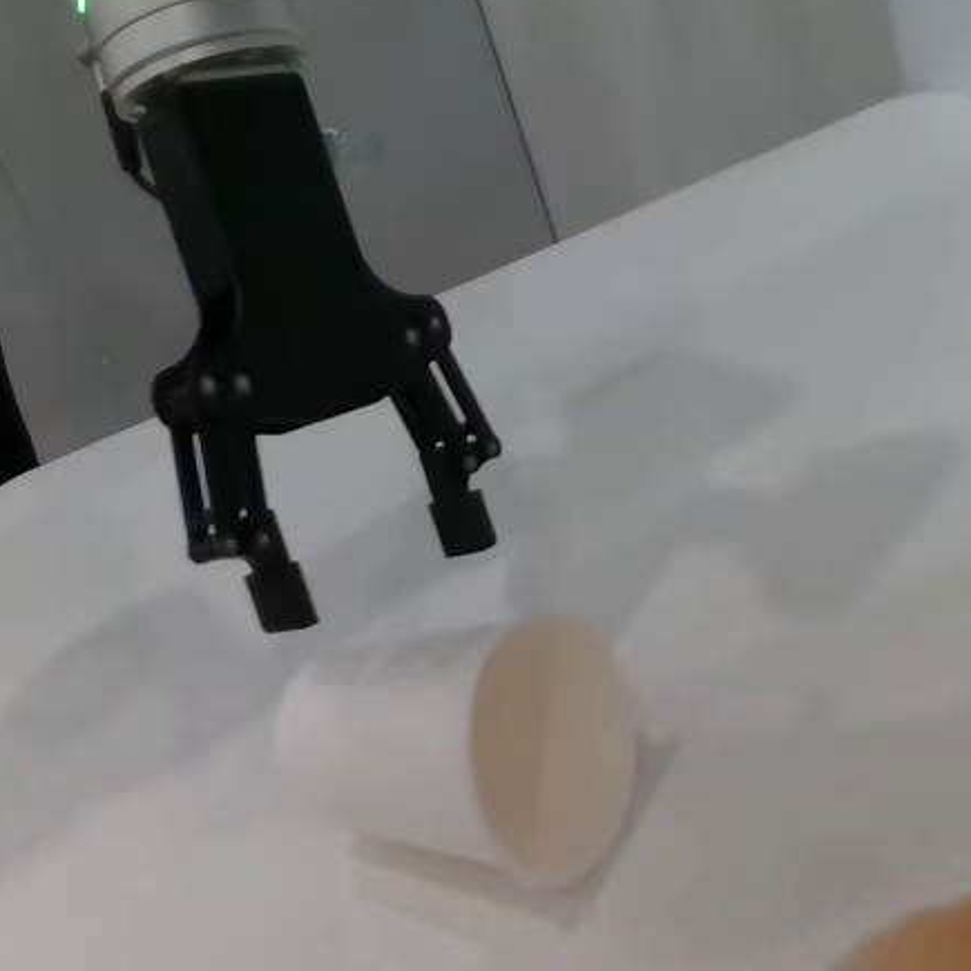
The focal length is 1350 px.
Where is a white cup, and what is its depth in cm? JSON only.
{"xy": [483, 746], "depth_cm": 34.3}
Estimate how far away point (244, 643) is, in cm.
52.9
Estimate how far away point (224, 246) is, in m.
0.369
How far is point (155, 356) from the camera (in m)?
2.034
